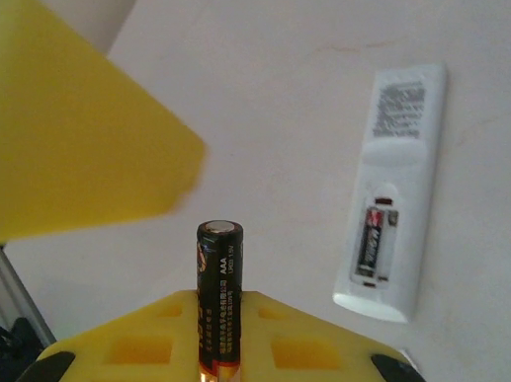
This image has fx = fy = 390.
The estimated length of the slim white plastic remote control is 0.179 meters.
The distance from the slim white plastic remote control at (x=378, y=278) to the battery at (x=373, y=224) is 0.036 meters.
